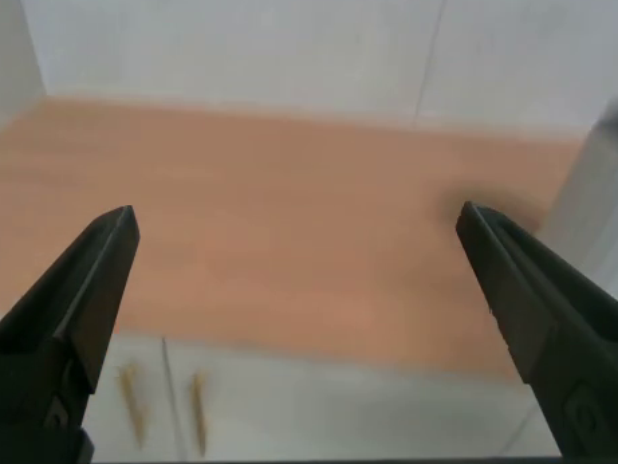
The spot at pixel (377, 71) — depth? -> 862 mm
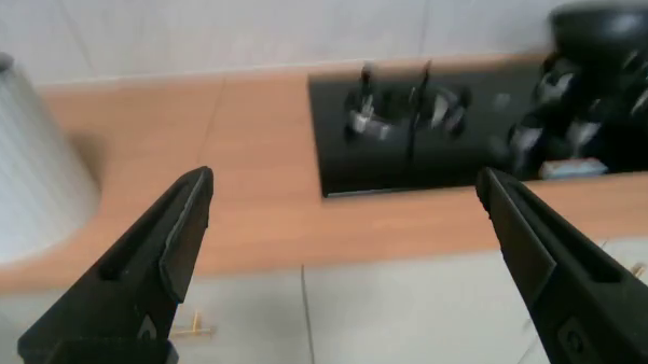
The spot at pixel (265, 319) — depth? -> 515 mm
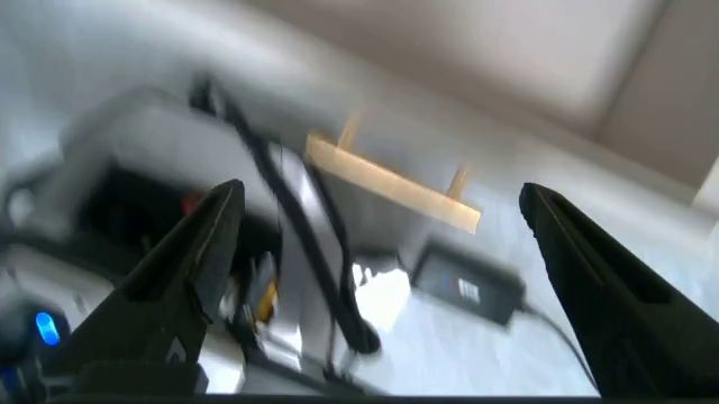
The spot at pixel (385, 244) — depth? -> 774 mm
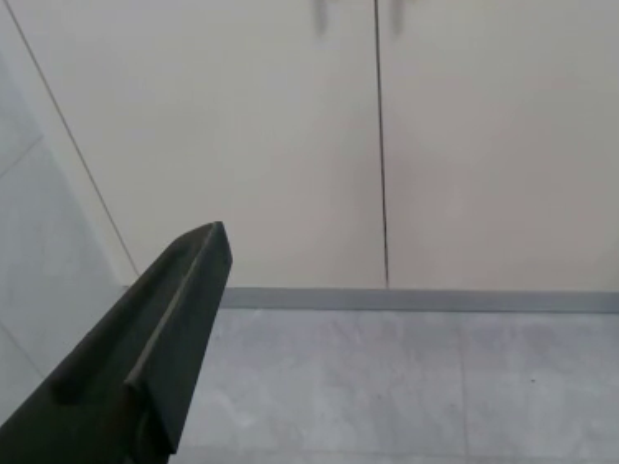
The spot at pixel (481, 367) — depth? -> 883 mm
